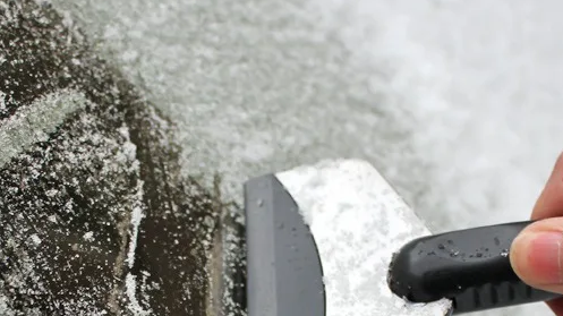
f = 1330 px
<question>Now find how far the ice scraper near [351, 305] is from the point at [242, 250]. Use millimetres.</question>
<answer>Somewhere around 44 mm.</answer>
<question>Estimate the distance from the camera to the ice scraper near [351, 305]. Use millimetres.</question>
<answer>The camera is 404 mm from the ice scraper near [351, 305].</answer>
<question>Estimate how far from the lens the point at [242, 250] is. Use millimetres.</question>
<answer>Roughly 427 mm from the viewpoint.</answer>
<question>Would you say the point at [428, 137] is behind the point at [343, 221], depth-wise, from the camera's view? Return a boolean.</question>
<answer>true</answer>
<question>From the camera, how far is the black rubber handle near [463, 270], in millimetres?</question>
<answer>392 mm or so.</answer>
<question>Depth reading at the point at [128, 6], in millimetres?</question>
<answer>That's 443 mm.</answer>
